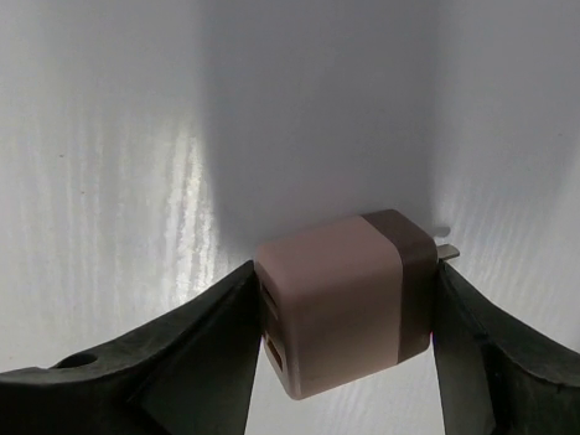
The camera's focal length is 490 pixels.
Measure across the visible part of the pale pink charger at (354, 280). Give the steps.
Physical size ≈ 4.4 cm
Opposite edges: (336, 221), (383, 370)
Size in the image = √((383 − 336)² + (370 − 221)²) = 156 px
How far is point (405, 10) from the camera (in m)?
0.12
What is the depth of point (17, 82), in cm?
12.0
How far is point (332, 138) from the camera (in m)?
0.14
